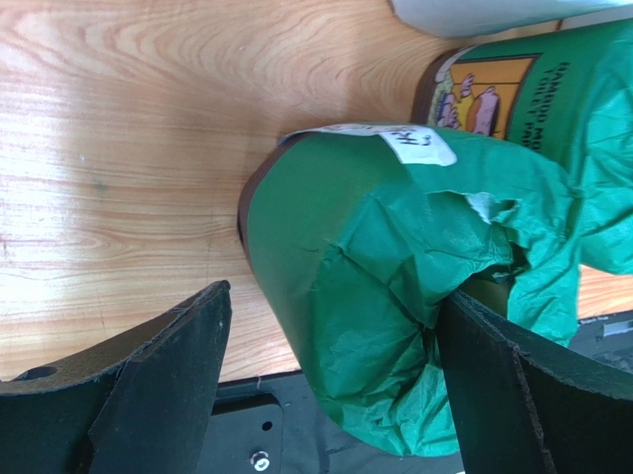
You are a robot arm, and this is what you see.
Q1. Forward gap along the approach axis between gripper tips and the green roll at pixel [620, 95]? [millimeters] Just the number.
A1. 52

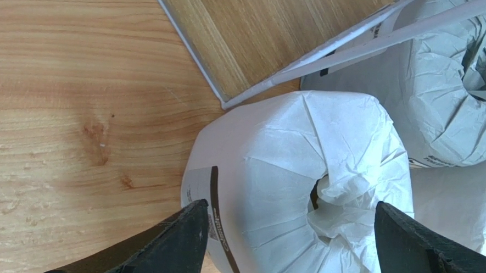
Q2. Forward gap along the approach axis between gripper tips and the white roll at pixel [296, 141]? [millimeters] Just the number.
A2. 21

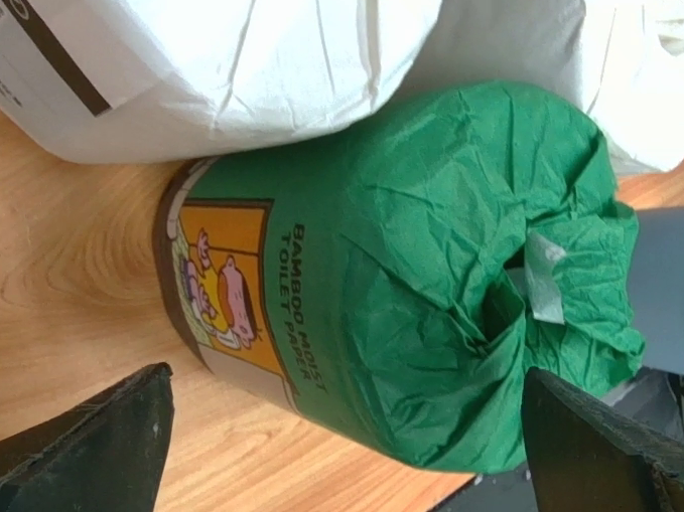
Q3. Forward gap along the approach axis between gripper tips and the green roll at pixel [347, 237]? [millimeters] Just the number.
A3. 21

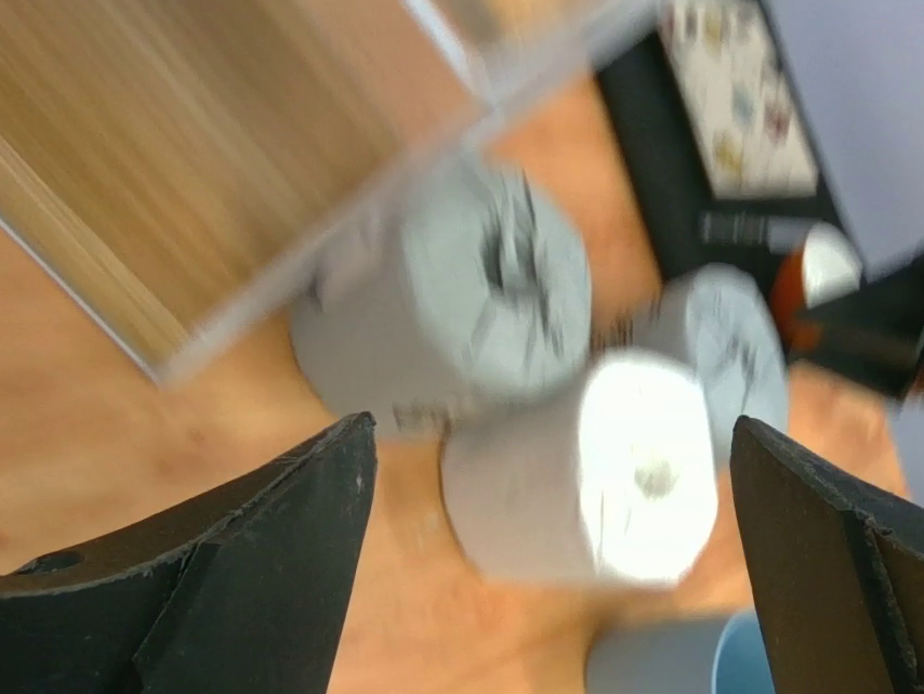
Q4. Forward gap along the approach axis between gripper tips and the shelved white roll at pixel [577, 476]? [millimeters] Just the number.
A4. 71

